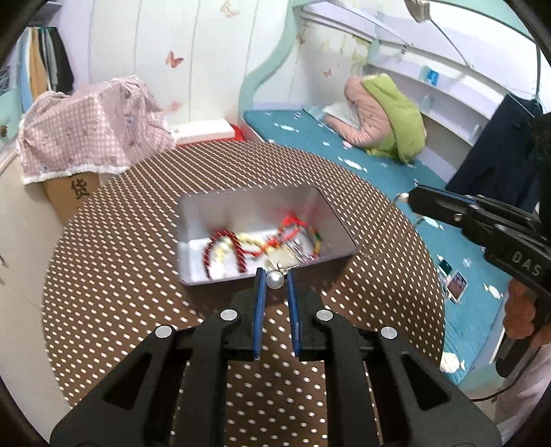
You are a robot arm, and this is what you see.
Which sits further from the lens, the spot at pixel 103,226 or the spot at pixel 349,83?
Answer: the spot at pixel 349,83
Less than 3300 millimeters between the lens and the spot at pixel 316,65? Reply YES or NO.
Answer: YES
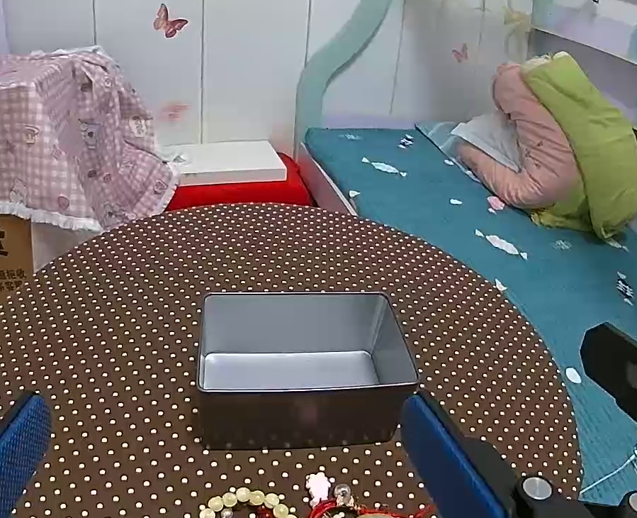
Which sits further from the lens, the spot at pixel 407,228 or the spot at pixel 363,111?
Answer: the spot at pixel 363,111
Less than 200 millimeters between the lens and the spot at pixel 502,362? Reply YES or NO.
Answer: NO
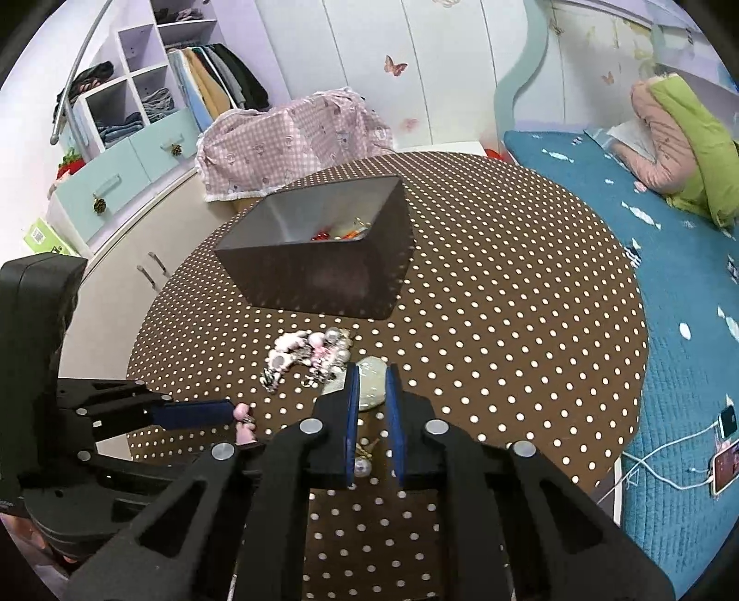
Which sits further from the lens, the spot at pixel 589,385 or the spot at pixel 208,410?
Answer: the spot at pixel 208,410
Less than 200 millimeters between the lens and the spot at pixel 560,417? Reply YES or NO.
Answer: YES
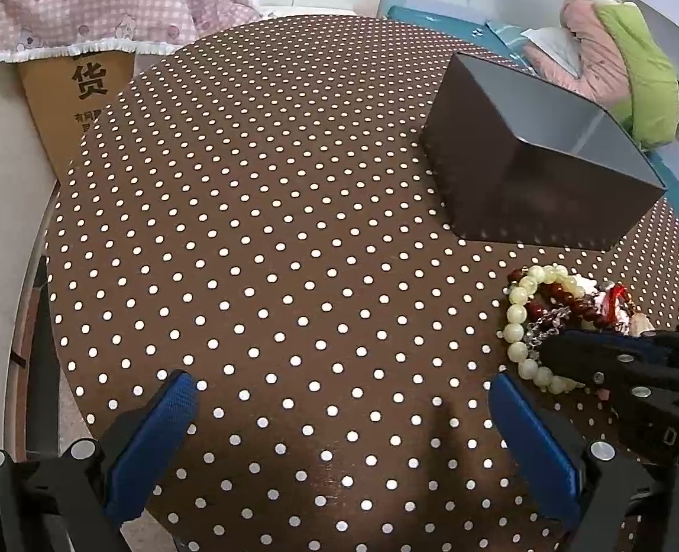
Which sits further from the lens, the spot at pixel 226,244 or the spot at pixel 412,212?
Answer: the spot at pixel 412,212
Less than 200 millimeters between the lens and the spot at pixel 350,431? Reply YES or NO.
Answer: YES
